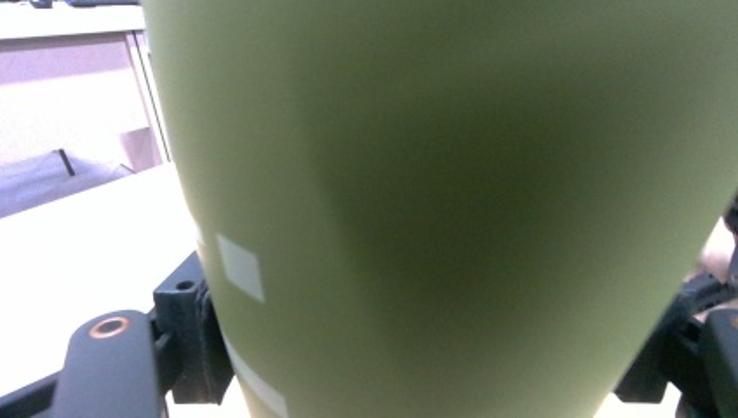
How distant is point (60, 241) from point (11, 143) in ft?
4.220

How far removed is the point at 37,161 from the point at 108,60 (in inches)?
41.08

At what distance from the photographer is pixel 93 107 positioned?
1.359 meters

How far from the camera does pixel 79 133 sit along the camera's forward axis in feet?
4.463

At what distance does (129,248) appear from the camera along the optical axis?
12.68 inches

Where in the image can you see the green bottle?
(451, 201)

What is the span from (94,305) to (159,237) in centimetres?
8.4

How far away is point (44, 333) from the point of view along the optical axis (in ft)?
0.797

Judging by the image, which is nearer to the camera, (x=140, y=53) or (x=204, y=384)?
(x=204, y=384)

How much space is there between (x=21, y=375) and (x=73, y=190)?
186.9 centimetres

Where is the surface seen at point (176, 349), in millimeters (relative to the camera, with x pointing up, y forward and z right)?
(-26, 70, -36)

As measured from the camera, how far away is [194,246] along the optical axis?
1.068 ft

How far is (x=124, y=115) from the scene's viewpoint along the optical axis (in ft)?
4.755

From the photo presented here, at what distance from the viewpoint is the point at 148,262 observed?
1.003 ft

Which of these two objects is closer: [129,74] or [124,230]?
[124,230]

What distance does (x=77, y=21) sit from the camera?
1.241 m

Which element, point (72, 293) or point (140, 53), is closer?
point (72, 293)

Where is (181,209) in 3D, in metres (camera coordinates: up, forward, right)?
(-0.001, 0.378, -0.188)
